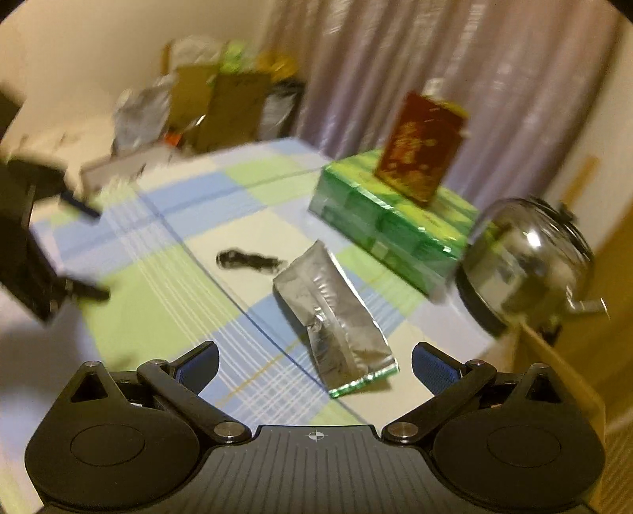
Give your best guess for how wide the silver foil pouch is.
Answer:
Looks like 69 millimetres.
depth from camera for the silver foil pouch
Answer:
302 millimetres, roughly.
